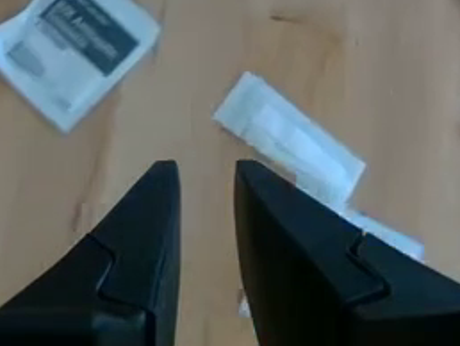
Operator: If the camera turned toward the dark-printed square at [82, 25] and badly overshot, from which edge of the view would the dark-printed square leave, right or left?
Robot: right
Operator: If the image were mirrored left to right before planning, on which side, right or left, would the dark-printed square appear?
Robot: right
